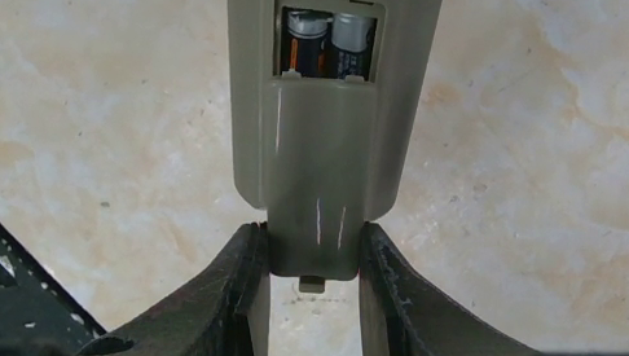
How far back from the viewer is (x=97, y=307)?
0.295 meters

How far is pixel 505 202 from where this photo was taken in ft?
0.869

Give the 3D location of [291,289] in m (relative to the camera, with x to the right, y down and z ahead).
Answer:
(-0.011, 0.056, 0.284)

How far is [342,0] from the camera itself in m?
0.112

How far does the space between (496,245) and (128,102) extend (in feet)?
0.622

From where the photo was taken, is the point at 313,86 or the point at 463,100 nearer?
the point at 313,86

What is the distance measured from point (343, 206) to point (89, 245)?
198 millimetres

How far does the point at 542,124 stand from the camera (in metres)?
0.255

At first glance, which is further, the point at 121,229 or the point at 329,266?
the point at 121,229

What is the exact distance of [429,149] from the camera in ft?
0.859

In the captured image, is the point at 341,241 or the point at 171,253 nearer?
the point at 341,241

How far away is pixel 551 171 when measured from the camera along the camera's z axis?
0.852 ft

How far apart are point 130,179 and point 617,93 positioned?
0.234m

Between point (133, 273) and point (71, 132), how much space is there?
7.7 centimetres

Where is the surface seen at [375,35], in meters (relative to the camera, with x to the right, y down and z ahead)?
(0.013, -0.030, 0.118)

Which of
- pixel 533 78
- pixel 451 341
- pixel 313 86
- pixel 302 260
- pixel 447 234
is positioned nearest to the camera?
pixel 451 341

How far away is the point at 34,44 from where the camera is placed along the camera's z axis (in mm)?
265

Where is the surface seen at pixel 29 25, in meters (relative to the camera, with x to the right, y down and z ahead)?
(-0.134, -0.072, 0.263)

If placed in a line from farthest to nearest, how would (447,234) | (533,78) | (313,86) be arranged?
(447,234) → (533,78) → (313,86)

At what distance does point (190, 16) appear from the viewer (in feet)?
0.840

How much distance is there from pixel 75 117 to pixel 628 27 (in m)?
0.260

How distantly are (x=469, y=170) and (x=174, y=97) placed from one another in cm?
14.4

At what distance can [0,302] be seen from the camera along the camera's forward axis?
29.7cm
